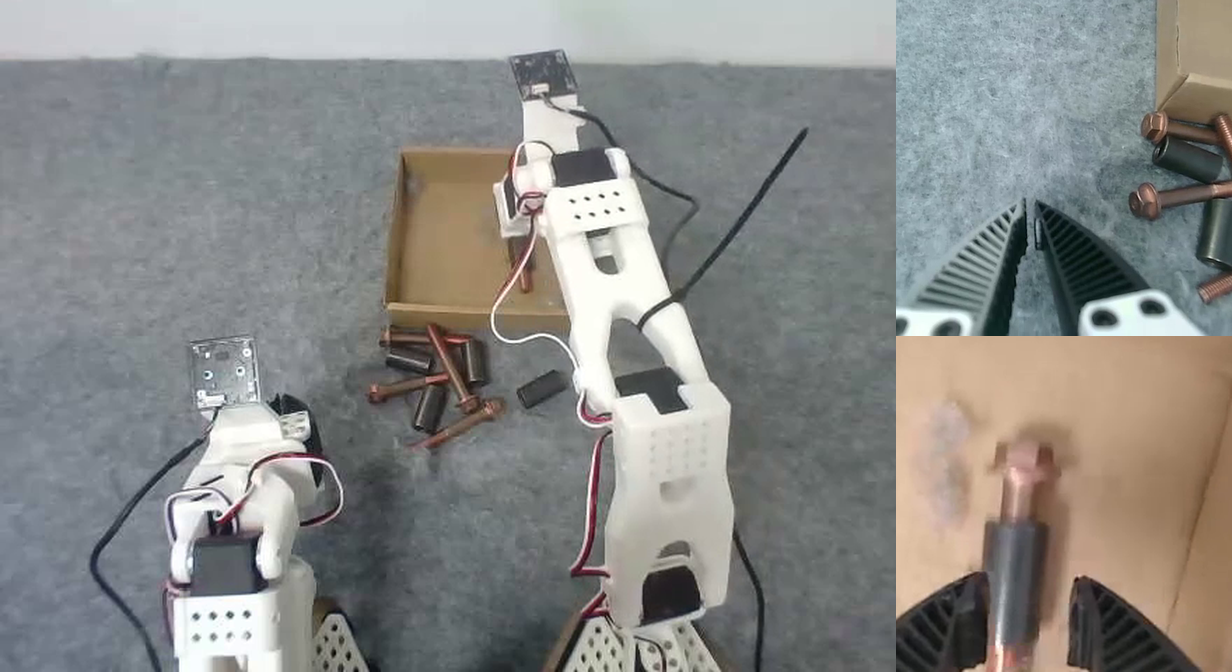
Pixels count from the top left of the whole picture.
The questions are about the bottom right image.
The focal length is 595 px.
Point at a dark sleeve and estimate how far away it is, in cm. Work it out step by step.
Location: (1014, 564)
Edge pixels: (1015, 523), (1015, 643)
Span in pixels = 643 - 523 = 120 px
Actual span ≈ 3.4 cm
Distance = focal length × actual span / span in pixels = 595 × 3.4 / 120 = 16.9 cm
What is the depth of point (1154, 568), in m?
0.18
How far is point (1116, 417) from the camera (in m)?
0.18
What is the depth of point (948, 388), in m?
0.18
